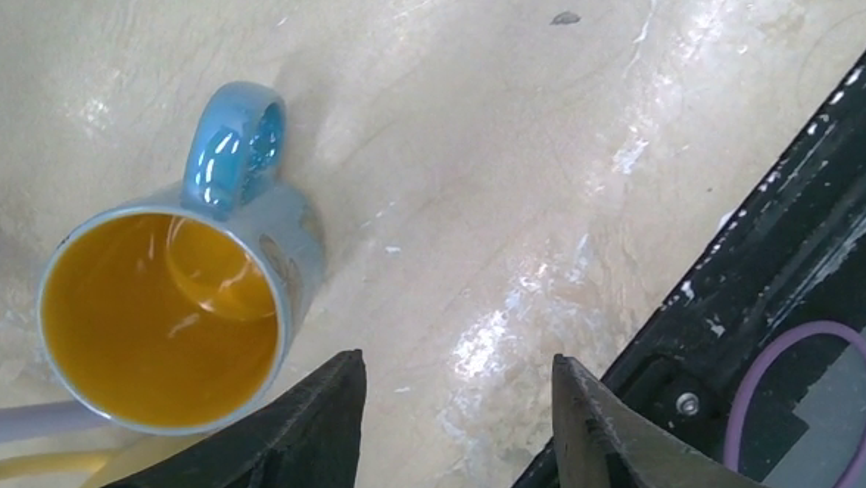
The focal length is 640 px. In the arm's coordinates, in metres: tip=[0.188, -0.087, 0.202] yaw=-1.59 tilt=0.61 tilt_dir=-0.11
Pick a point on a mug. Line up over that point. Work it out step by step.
Mug: pixel (180, 282)
Going straight down, the gripper lands at: (448, 225)
Offset right in the image ≈ -0.139 m
Offset up in the image ≈ -0.028 m
Image right, in the arm's axes = (cos(yaw), sin(yaw)) = (cos(-1.59), sin(-1.59)) = (-0.019, -1.000)
Image up, in the arm's axes = (-sin(yaw), cos(yaw)) = (1.000, -0.019)
Move = offset right · image right + offset up · image up = -0.139 · (-0.019, -1.000) + (-0.028) · (1.000, -0.019) = (-0.025, 0.140) m
Target = tip + move = (0.188, -0.087) + (-0.025, 0.140) = (0.163, 0.053) m
Length of the move = √((-0.025)² + 0.140²) = 0.142 m
Lined up before moving (within 0.02 m)? 0.142 ≥ 0.02, so no
